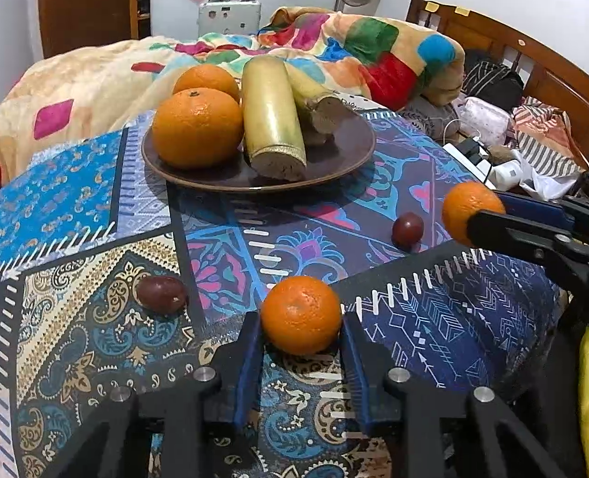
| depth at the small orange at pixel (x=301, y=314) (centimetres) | 10.6 |
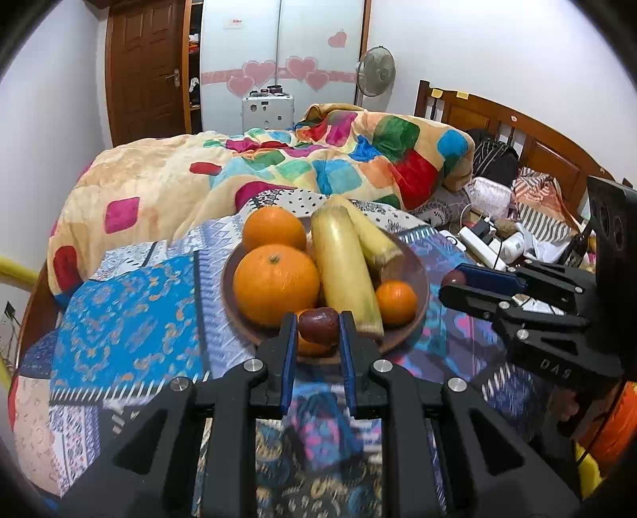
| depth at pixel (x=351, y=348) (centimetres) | 9.1 |
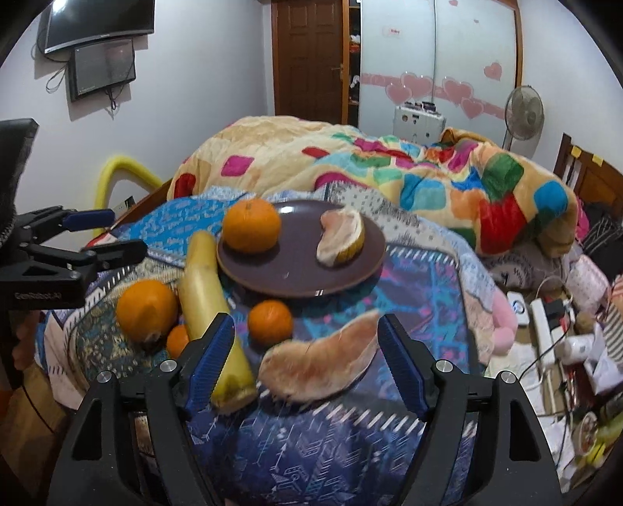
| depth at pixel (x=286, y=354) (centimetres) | 14.0 |
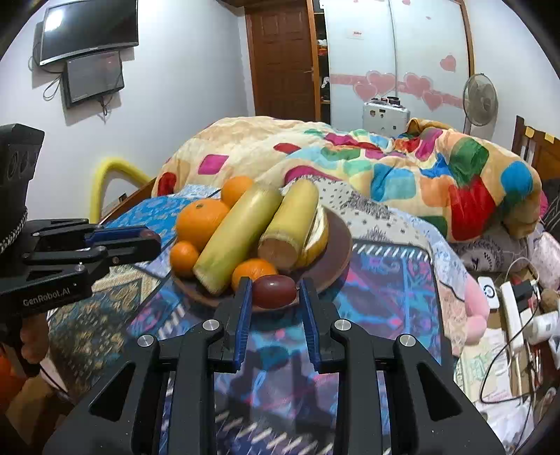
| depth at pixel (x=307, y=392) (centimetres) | 11.6 |
